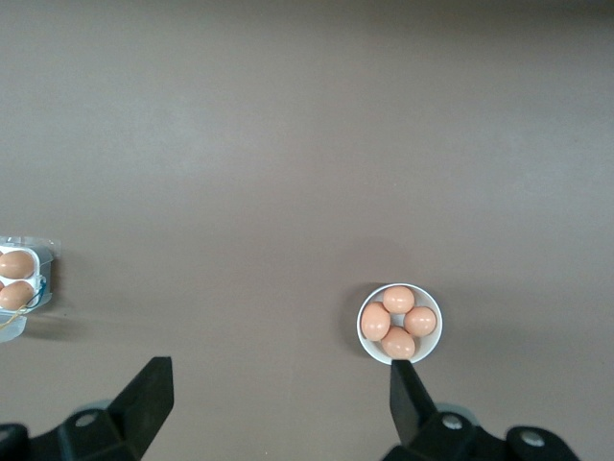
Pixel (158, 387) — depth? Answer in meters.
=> 0.135 meters
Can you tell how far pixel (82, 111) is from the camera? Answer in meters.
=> 0.547 meters
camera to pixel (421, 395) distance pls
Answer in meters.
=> 0.118 meters
